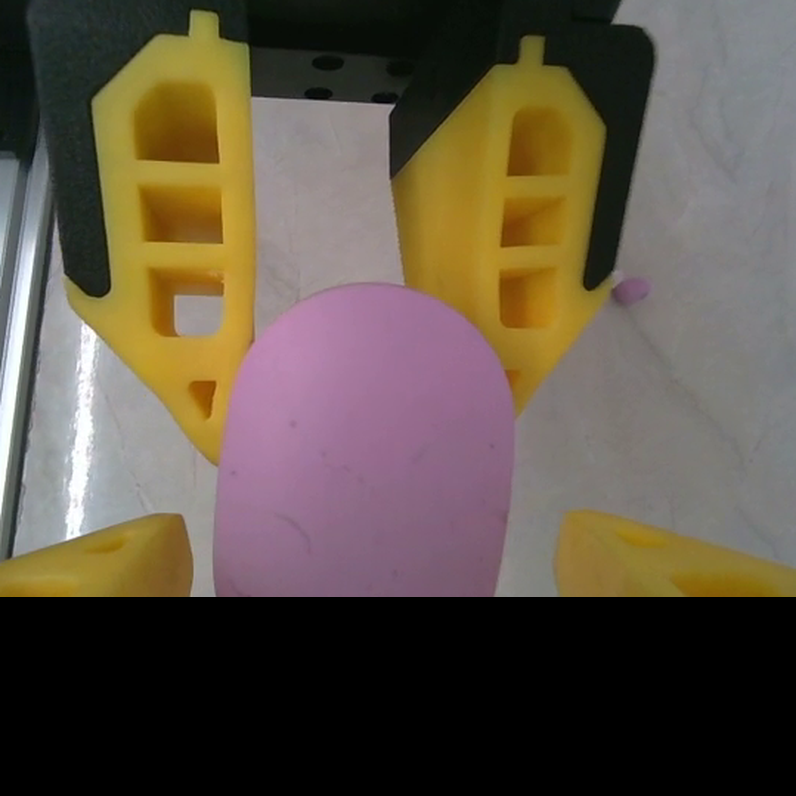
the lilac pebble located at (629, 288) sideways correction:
right 16.9 cm
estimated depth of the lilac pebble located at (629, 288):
37.4 cm
